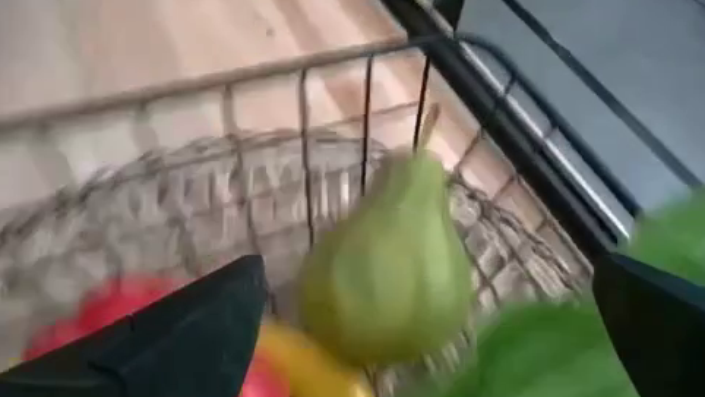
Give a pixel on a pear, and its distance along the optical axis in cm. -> (x=386, y=271), 18 centimeters
